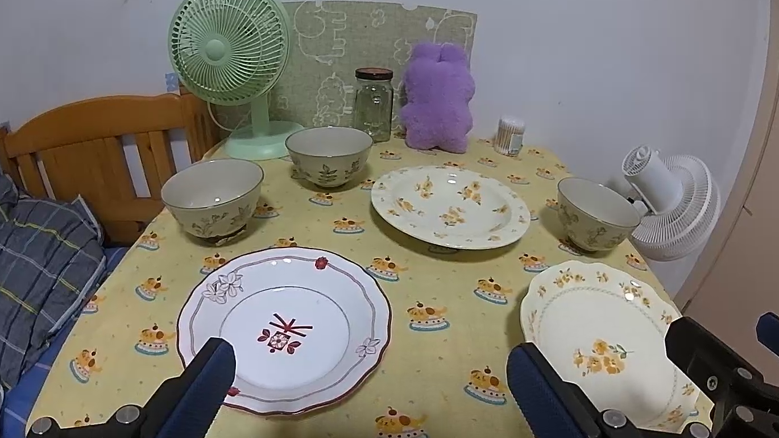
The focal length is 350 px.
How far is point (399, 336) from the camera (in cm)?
30.0
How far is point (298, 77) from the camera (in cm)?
66.9
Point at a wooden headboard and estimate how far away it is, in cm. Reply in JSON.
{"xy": [93, 129], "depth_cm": 67.6}
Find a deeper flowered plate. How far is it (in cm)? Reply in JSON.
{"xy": [305, 319], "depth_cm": 30.3}
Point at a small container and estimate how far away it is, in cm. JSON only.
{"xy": [374, 81], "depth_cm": 59.4}
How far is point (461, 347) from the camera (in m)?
0.292
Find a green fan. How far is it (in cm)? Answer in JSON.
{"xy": [229, 37], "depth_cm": 42.0}
